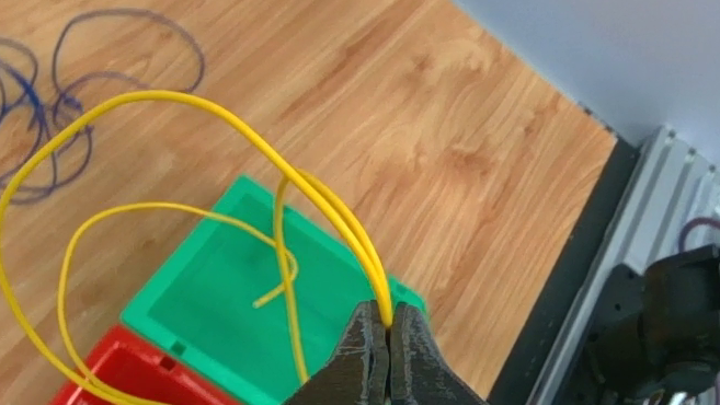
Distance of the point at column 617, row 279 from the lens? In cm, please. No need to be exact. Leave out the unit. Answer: 62
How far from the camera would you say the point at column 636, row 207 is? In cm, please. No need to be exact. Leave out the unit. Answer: 69
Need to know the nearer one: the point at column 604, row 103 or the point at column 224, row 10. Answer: point at column 224, row 10
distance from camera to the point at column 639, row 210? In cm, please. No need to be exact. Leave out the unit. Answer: 69
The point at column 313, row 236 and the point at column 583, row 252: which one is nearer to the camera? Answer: point at column 313, row 236
